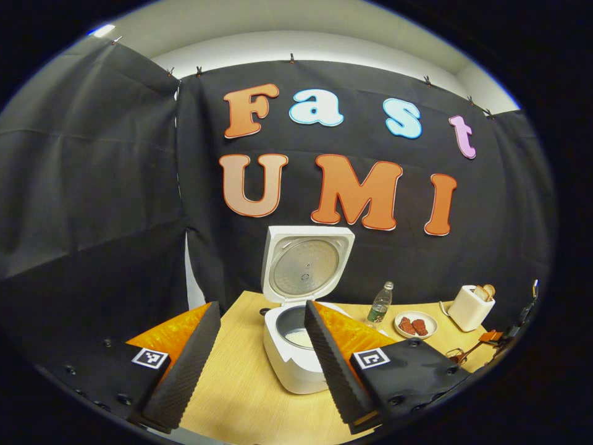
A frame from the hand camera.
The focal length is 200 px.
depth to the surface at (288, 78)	72.0 centimetres
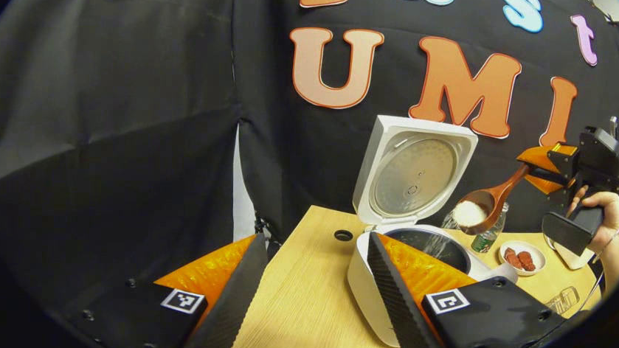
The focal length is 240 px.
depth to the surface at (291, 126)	90.9 centimetres
